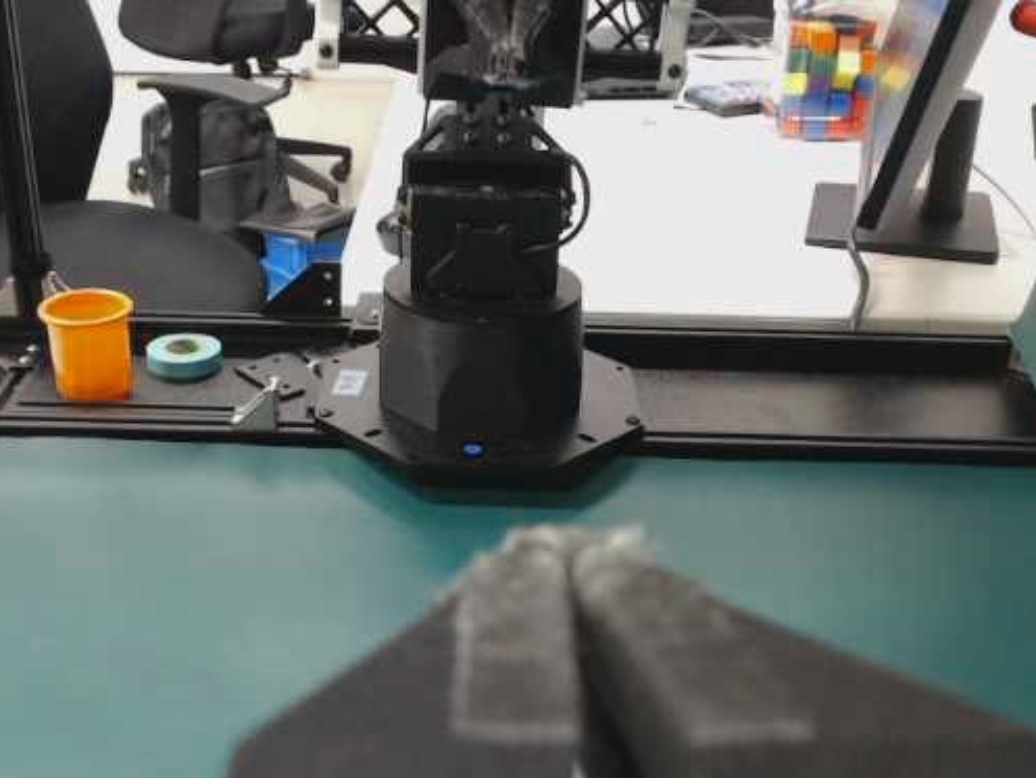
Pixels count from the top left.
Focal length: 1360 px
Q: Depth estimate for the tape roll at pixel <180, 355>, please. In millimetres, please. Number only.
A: 899
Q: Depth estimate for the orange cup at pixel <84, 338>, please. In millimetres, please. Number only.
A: 825
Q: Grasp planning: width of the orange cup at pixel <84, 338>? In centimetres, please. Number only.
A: 5.0
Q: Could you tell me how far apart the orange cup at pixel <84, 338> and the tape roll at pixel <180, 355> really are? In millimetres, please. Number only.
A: 86
